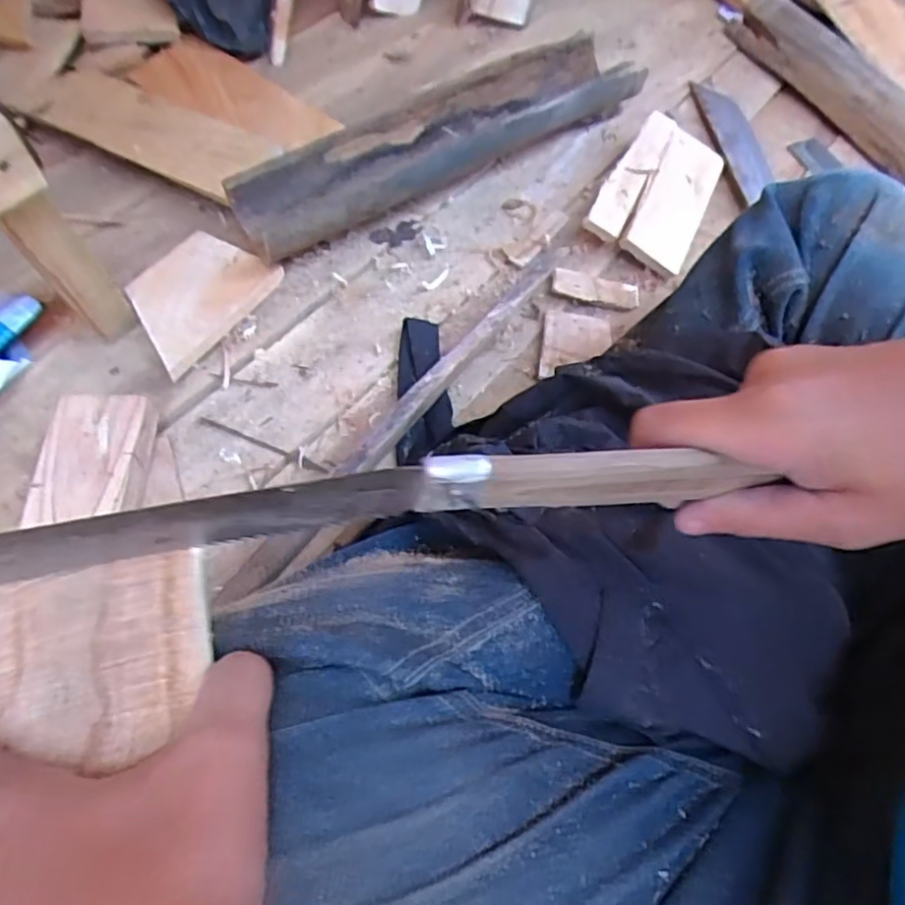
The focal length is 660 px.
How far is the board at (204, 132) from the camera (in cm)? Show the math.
Opposite edges: (30, 114), (340, 128)
Physical span ≈ 31.2 cm
Span in pixels = √((340 - 30)² + (128 - 114)²) = 310 px
Distance = focal length × physical span / span in pixels = 660 × 31.2 / 310 = 66.4 cm
